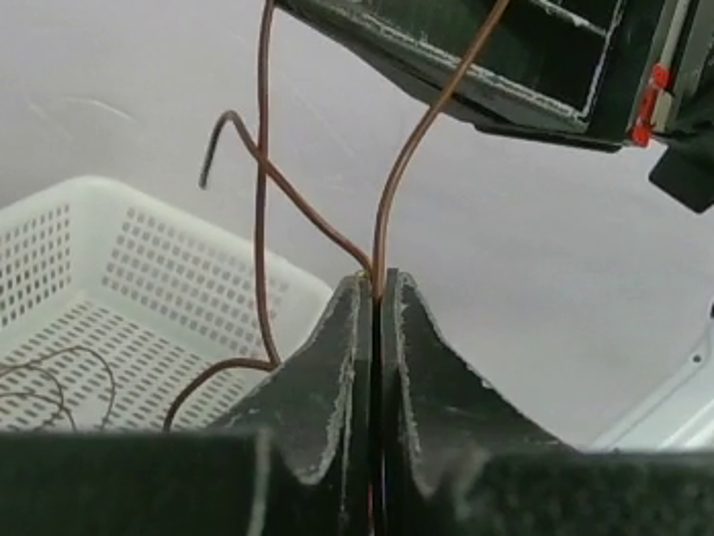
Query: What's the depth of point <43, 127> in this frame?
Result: Its depth is about 742 millimetres.
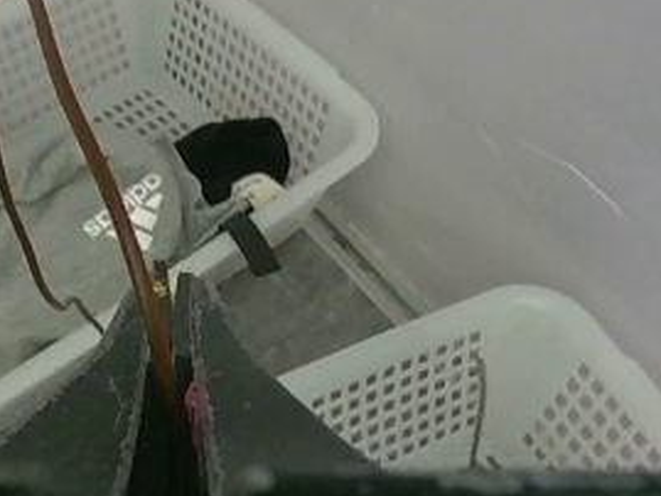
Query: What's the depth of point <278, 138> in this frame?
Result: Its depth is about 649 millimetres.
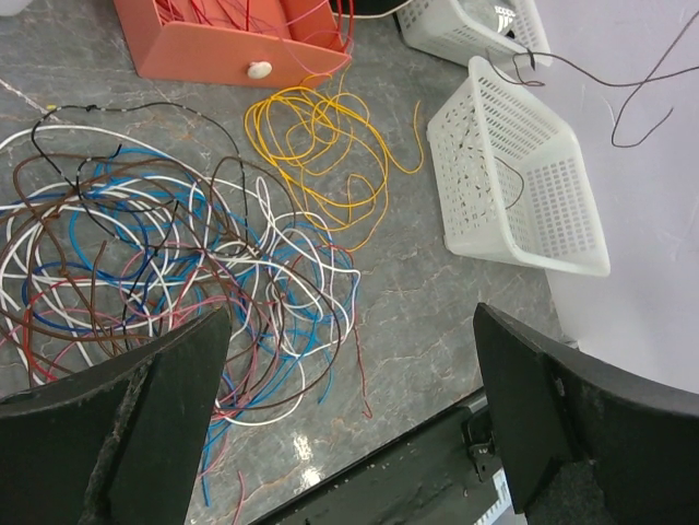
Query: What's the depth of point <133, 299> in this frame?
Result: Its depth is about 281 millimetres.
